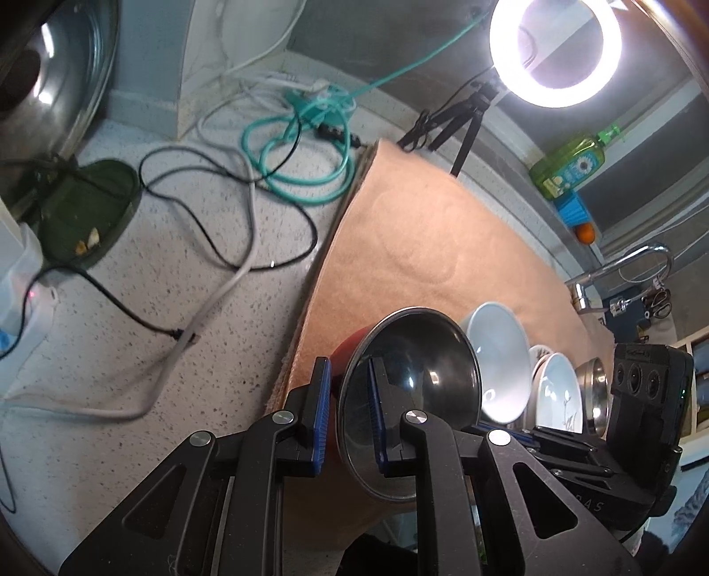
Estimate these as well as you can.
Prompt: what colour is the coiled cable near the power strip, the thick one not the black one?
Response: The thick coiled cable is teal green.

Prompt: Quick one: the speckled stone countertop at (145,274) or the spot at (385,181), which is farther out from the camera?
Response: the spot at (385,181)

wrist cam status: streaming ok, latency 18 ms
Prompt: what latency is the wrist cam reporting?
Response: The wrist cam is reporting 18 ms latency.

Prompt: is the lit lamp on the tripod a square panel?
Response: No, the lit lamp is ring-shaped, not square.

Prompt: distance camera the spot at (138,432)
[cm] Round it.
Response: about 14 cm

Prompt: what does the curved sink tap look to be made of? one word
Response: Metal

Prompt: How far off is the spot at (265,381) from whoever took this picture (cm)? Round it.
Response: about 20 cm

